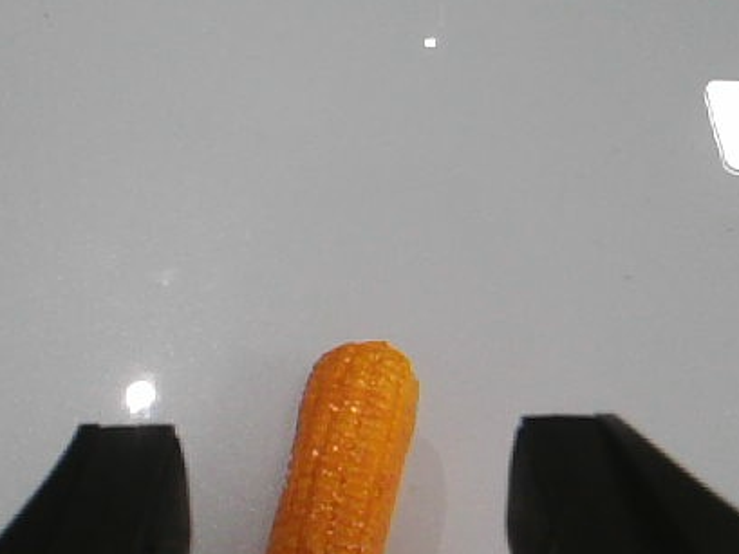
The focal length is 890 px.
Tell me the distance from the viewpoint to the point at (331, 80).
Approximately 51.5cm.

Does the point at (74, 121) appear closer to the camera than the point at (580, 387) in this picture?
No.

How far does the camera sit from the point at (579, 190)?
Approximately 46.4cm.

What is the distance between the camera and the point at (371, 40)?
Approximately 53.9cm.

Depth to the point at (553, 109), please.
Approximately 50.3cm.

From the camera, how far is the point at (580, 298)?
Approximately 41.9cm.

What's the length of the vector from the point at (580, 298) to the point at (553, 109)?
Approximately 13.4cm.

